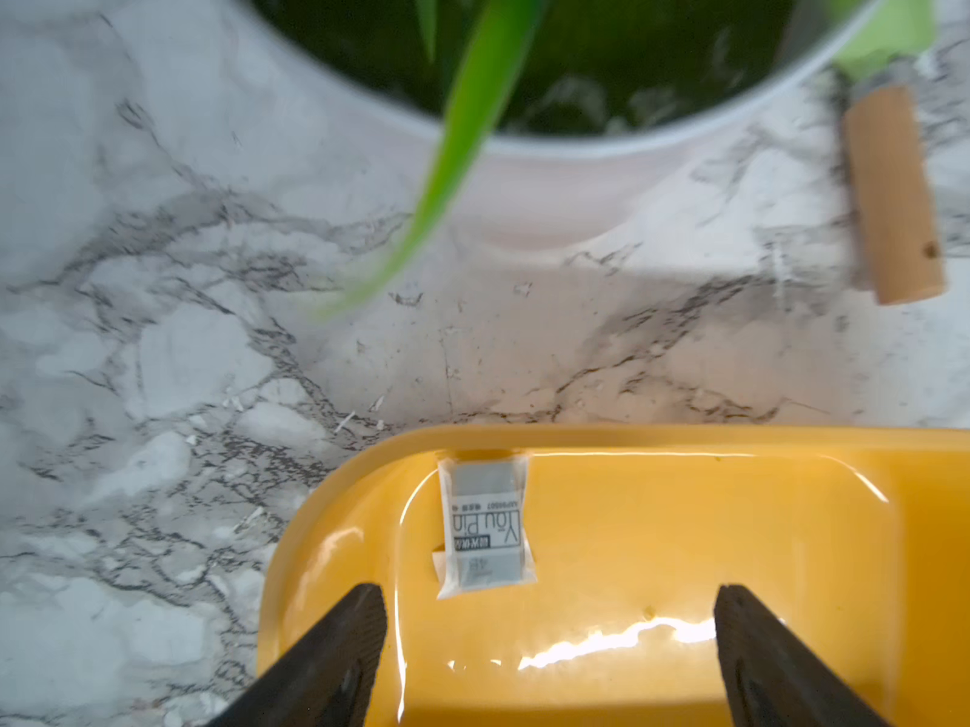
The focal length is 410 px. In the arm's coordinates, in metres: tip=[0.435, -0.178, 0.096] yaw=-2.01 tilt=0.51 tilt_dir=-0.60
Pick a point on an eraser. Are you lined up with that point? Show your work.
Eraser: at (486, 526)
Spot straight below the gripper: (530, 508)
Gap right in the image: about -0.018 m
Gap up in the image: about -0.005 m
Image right, in the arm's axes = (cos(yaw), sin(yaw)) = (cos(-2.01), sin(-2.01)) = (-0.425, -0.905)
Image up, in the arm's axes = (-sin(yaw), cos(yaw)) = (0.905, -0.425)
Move = gap right * image right + gap up * image up = -0.018 * (-0.425, -0.905) + (-0.005) * (0.905, -0.425) = (0.003, 0.018) m
Goal = tip + move = (0.435, -0.178) + (0.003, 0.018) = (0.438, -0.160) m
Length of the move = sqrt(0.003^2 + 0.018^2) = 0.018 m
Lined up (within 0.02 m)? 0.018 < 0.02, so yes
